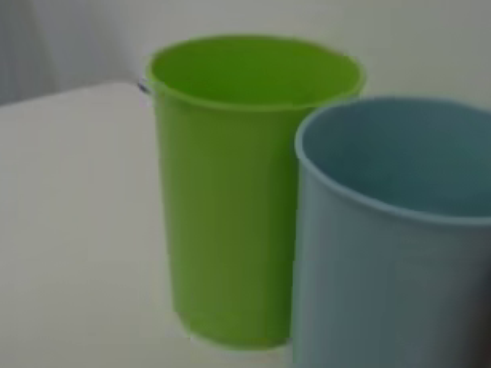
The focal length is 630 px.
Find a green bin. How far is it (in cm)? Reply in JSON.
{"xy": [226, 127], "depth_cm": 42.2}
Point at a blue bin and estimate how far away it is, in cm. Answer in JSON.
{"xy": [410, 248], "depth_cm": 32.7}
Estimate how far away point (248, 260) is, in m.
0.490
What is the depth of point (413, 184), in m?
0.460
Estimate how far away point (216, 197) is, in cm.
46.0
